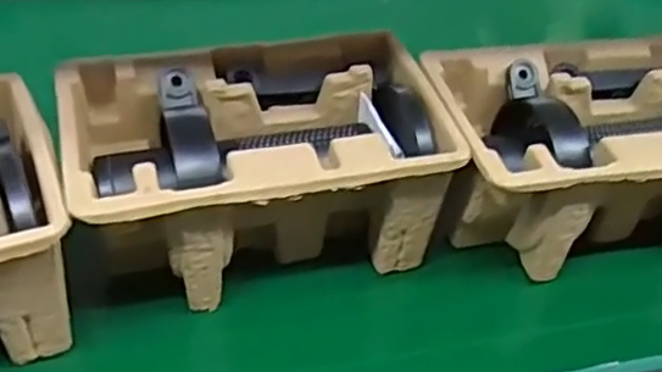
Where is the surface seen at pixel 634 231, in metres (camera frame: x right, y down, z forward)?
(0.222, 0.033, 0.545)

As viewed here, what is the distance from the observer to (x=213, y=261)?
45.4 cm

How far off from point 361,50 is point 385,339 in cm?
20.4

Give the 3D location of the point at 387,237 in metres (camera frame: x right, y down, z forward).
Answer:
(0.036, 0.033, 0.487)

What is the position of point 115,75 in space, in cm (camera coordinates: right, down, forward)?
(-13.4, -6.9, 48.5)

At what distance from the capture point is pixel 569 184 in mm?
426

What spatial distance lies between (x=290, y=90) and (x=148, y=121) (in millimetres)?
95

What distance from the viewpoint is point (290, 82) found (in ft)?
1.698

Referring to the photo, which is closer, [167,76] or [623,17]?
[167,76]

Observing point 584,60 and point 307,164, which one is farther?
point 584,60

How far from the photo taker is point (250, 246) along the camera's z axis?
0.521 meters

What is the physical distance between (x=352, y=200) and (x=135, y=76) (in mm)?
157

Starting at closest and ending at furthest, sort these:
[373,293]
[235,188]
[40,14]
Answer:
[235,188] < [373,293] < [40,14]

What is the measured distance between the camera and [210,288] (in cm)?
46.6

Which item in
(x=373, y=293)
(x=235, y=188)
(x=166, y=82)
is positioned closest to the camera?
(x=235, y=188)

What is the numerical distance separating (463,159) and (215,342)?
203 millimetres

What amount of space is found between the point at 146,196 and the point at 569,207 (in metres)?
0.251

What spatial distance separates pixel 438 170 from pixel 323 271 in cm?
12.3

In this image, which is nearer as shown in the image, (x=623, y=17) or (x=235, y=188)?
(x=235, y=188)

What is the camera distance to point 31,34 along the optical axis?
109.0cm

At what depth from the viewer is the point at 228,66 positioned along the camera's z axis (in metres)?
0.507

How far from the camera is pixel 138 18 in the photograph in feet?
3.742

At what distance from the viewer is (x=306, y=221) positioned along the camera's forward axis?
1.637 ft
